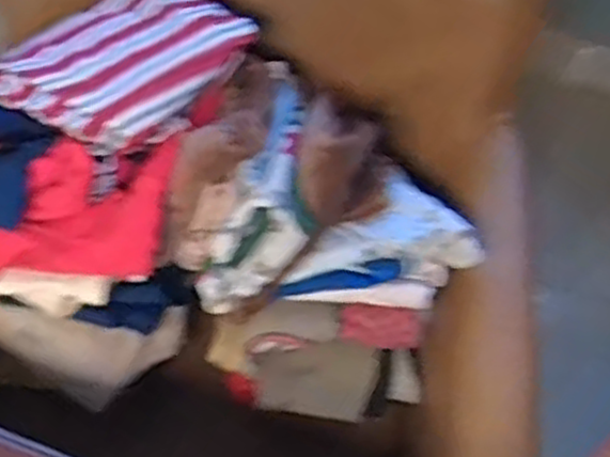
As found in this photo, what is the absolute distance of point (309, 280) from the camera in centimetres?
85.2

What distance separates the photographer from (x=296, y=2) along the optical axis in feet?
3.089

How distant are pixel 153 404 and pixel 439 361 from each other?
32.8 cm

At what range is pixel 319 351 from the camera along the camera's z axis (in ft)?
2.835

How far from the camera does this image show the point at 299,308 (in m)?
0.858

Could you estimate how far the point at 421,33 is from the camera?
0.910 metres

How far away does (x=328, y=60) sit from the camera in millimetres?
973

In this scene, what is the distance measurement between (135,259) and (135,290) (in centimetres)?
6.5

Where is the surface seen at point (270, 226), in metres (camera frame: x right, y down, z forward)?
(-0.033, -0.001, 0.789)

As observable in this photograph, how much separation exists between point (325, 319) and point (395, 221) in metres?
0.125

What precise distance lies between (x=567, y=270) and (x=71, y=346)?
3.681 feet

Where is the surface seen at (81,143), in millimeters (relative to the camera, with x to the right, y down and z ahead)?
(-210, -80, 761)

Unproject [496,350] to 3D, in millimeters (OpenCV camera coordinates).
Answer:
(196, 127, 865)

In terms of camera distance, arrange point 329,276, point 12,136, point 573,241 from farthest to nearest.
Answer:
point 573,241 > point 329,276 > point 12,136

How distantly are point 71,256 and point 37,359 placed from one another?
0.133 metres

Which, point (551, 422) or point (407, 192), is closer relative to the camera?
point (407, 192)

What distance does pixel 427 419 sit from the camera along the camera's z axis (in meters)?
0.898

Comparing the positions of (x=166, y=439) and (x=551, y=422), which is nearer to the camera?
(x=166, y=439)

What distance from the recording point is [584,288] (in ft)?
5.486

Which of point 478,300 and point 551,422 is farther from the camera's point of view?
point 551,422

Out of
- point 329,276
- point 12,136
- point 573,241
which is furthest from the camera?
point 573,241

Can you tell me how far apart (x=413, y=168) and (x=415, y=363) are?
23.1 cm

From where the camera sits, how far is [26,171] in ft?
2.517
